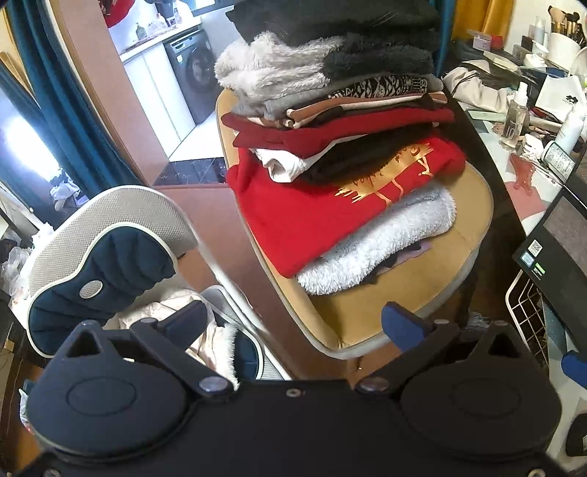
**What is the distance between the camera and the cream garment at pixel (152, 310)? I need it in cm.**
53.8 centimeters.

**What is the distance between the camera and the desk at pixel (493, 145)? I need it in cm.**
40.2 centimeters.

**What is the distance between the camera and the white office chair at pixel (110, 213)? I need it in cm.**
41.3 centimeters.

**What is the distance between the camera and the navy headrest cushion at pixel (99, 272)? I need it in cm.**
39.4 centimeters.

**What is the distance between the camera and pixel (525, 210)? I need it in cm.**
30.4 centimeters.

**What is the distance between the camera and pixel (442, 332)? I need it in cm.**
8.1 centimeters.

